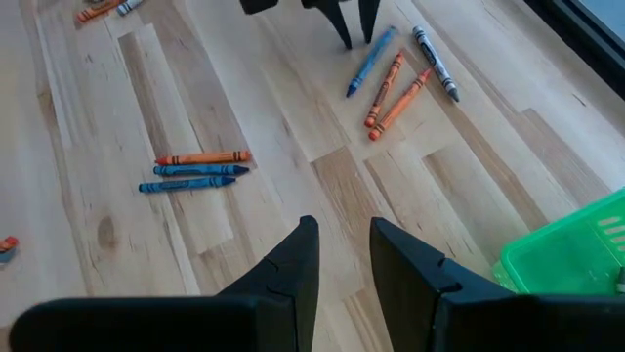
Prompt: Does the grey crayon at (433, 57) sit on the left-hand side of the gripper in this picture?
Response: No.

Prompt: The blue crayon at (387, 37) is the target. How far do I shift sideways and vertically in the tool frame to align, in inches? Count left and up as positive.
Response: [-2.4, 3.0]

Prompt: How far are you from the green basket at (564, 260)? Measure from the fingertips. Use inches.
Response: 9.1

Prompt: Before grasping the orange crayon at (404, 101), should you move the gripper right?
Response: Yes.

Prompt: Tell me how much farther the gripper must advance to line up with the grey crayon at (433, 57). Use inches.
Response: 9.2

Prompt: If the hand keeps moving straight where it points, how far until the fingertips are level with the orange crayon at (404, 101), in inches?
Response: 8.1

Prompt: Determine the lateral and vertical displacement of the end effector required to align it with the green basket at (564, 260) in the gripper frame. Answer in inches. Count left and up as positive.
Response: [-7.2, -3.6]

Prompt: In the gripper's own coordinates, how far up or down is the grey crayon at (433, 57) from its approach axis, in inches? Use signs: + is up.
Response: 2.2

